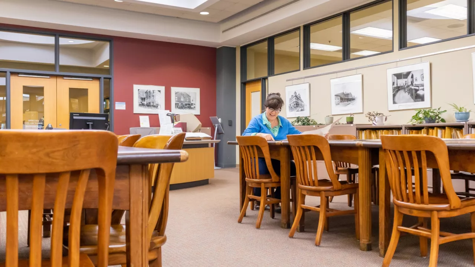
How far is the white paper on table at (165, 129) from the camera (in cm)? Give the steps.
Opposite edges: (159, 129), (172, 129)
Physical size ≈ 20.9 cm
Size in pixels = 172 - 159 = 13 px
Focal length ≈ 370 px
Depth = focal length × physical size / size in pixels = 370 × 20.9 / 13 = 594.8 cm
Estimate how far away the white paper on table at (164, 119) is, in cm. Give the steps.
Opposite edges: (158, 110), (161, 126)
Physical size ≈ 27.3 cm
Size in pixels = √((161 - 158)² + (126 - 110)²) = 16 px
Depth = focal length × physical size / size in pixels = 370 × 27.3 / 16 = 631.3 cm
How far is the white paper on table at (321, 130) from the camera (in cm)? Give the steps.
Opposite edges: (301, 133), (341, 117)
Physical size ≈ 37.4 cm
Size in pixels = √((341 - 301)² + (133 - 117)²) = 43 px
Depth = focal length × physical size / size in pixels = 370 × 37.4 / 43 = 321.8 cm
